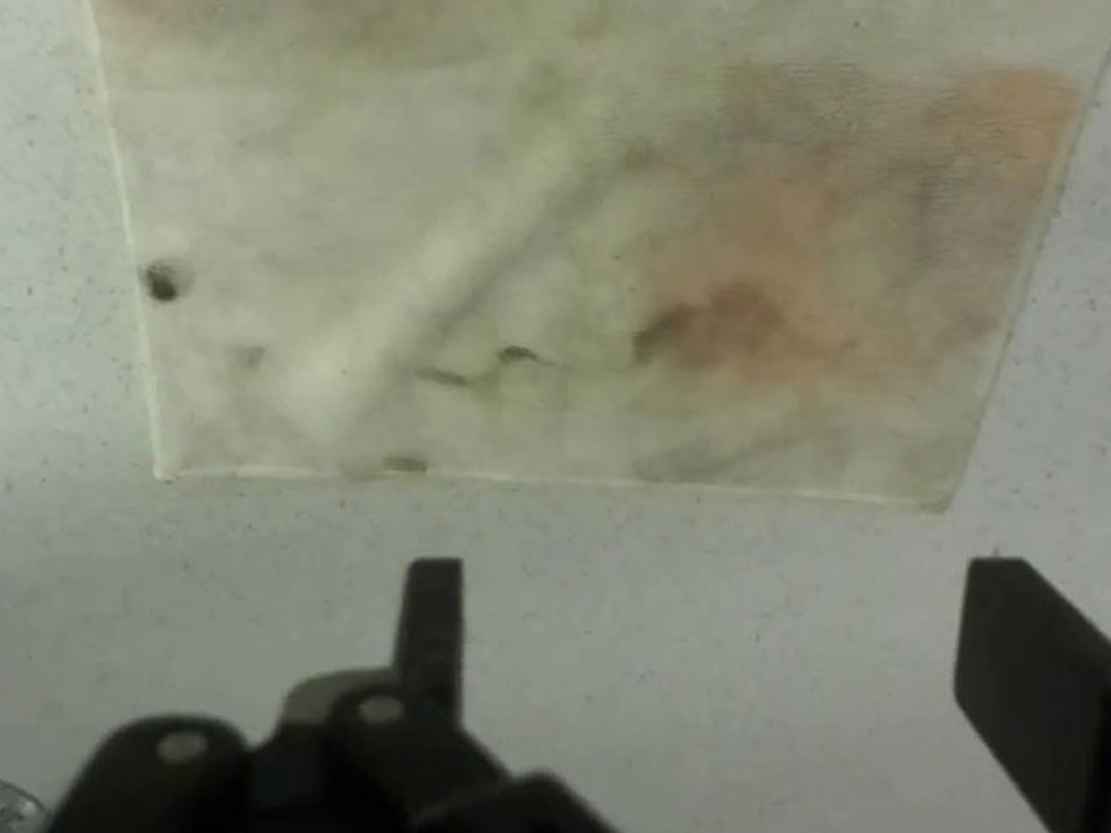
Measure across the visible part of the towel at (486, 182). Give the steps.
Physical span ≈ 29.0 cm
Edge pixels: (118, 182), (1061, 182)
Apparent span = 1061 − 118 = 943 px
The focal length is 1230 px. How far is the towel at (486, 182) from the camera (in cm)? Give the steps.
Depth = focal length × physical span / apparent span = 1230 × 29.0 / 943 = 37.8 cm
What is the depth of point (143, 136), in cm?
38.3
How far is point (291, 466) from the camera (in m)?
0.468
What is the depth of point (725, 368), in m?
0.424
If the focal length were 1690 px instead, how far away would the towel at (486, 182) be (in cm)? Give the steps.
Depth = focal length × physical span / apparent span = 1690 × 29.0 / 943 = 52.0 cm
